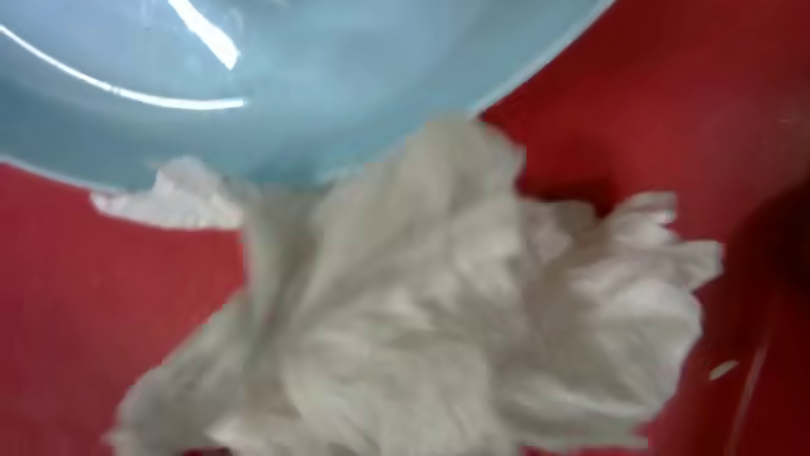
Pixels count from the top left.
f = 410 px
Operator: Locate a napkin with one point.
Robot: (x=430, y=317)
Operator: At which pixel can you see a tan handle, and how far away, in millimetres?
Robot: Not in this picture.
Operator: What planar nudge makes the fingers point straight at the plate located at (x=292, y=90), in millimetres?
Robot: left 22 and up 61
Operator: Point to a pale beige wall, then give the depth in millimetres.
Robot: No pale beige wall in this image.
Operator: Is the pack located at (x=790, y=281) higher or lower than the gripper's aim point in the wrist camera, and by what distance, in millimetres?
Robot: Not in frame.
